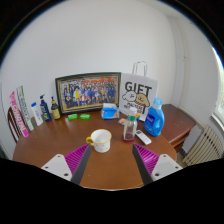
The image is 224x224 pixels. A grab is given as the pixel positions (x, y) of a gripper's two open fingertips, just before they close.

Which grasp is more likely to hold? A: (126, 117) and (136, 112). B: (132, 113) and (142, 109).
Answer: A

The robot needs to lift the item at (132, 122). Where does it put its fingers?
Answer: [[126, 115], [137, 116]]

